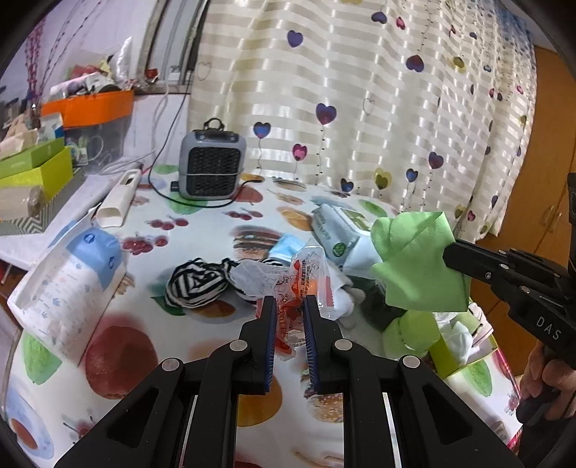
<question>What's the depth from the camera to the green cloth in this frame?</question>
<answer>6.1 in</answer>
